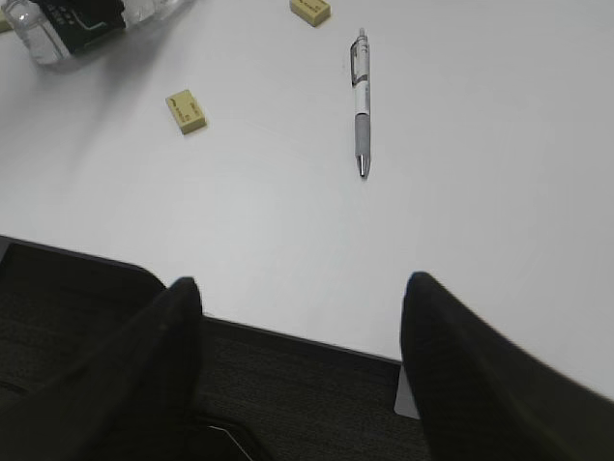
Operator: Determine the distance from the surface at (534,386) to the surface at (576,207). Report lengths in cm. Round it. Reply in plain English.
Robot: The surface at (534,386) and the surface at (576,207) are 33 centimetres apart.
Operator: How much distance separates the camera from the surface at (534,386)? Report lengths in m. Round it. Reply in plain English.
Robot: Relative to the camera, the surface at (534,386) sits at a depth of 0.07 metres.
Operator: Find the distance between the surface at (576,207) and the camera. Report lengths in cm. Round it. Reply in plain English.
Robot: Measured from the camera, the surface at (576,207) is 35 centimetres away.
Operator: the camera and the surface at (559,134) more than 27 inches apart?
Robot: nope
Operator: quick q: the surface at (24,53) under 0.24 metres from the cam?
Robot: nope
